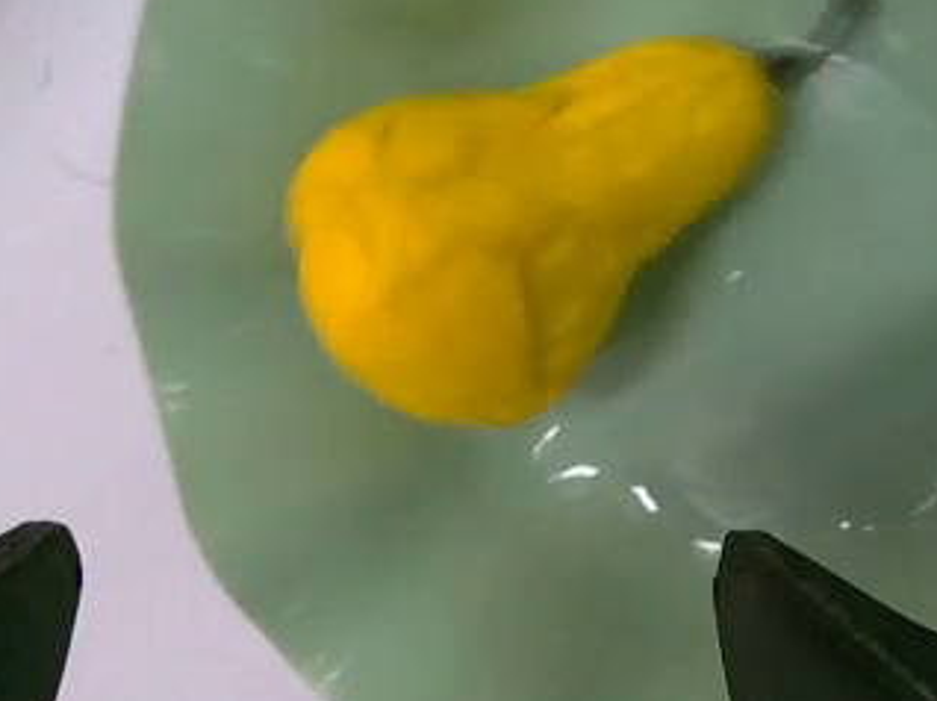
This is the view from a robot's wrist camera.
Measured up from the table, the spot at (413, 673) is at 4.9 centimetres.
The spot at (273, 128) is 4.3 centimetres above the table.
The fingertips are 12.0 centimetres off the table.
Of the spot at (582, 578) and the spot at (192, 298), the spot at (192, 298) is higher.
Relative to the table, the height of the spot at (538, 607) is 2.6 centimetres.
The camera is 22.5 centimetres above the table.
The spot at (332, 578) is 4.9 centimetres above the table.
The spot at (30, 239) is 0.0 centimetres above the table.
